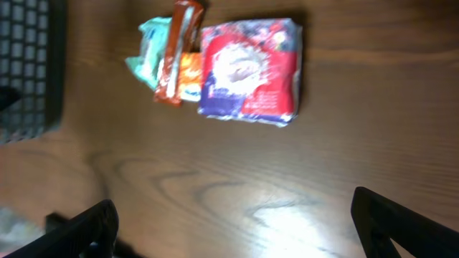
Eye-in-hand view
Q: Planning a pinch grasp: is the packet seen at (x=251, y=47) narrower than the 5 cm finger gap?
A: no
